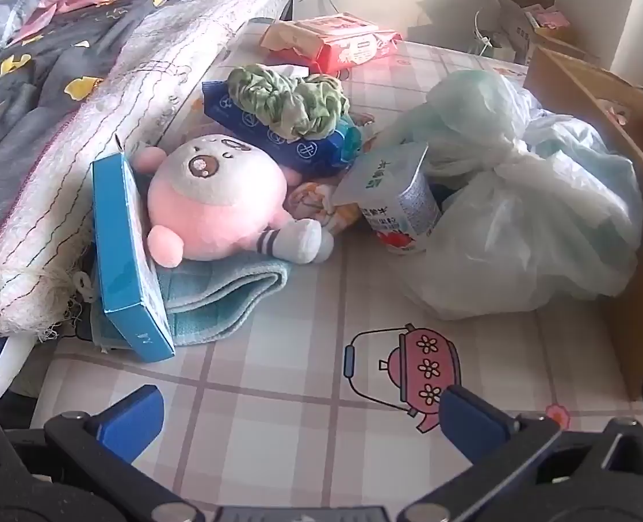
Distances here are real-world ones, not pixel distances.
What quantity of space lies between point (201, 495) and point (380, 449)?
0.104 m

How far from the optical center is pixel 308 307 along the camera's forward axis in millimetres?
289

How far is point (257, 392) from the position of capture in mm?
244

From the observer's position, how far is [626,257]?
9.86 inches

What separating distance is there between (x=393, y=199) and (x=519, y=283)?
0.100 meters

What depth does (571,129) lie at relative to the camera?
275 millimetres

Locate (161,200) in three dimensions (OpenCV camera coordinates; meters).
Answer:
(-0.101, -0.039, 0.257)

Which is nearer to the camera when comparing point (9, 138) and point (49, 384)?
point (49, 384)

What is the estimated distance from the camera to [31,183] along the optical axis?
25.3 centimetres

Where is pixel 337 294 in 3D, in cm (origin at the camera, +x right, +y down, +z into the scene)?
(1.1, 2.3, 29.8)

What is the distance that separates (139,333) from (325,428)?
0.117m

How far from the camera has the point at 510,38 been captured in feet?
5.498

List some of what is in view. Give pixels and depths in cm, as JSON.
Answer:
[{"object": "pink plush toy", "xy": [217, 196], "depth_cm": 25.3}, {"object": "milk carton", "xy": [397, 208], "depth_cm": 28.5}, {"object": "tied plastic bag", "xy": [515, 219], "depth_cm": 26.0}, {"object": "crumpled green cloth", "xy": [292, 102], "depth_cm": 28.5}, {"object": "folded teal towel", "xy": [229, 294], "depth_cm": 26.4}, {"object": "dark blue pack", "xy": [298, 145], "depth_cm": 31.1}]

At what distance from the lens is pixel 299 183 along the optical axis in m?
0.326

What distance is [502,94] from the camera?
0.980 ft

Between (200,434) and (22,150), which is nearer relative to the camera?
(200,434)

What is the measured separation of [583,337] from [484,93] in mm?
205

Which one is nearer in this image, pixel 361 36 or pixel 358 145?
pixel 358 145
